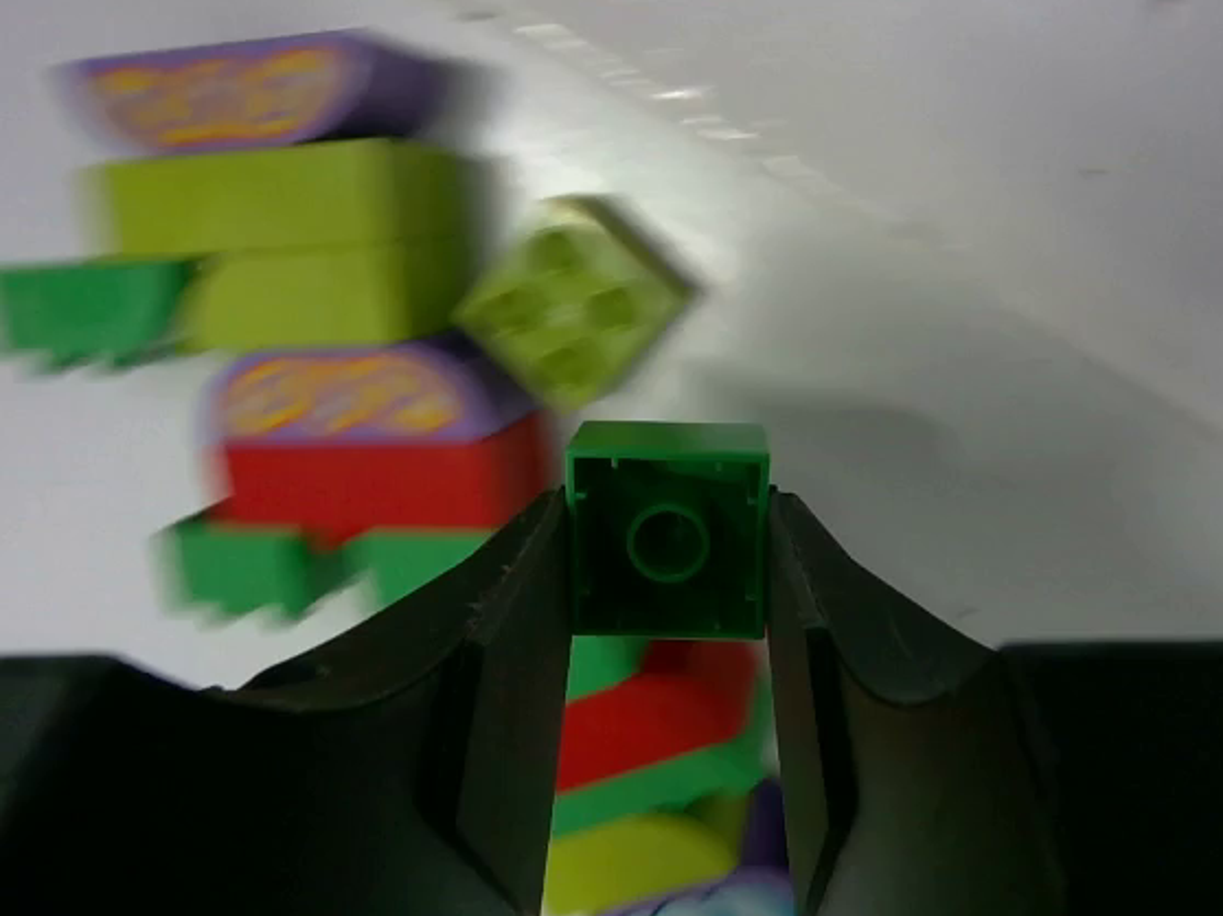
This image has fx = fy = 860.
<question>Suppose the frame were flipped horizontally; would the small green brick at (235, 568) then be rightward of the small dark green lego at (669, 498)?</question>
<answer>yes</answer>
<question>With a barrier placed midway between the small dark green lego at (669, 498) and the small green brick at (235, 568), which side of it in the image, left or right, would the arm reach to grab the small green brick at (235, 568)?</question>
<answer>left</answer>
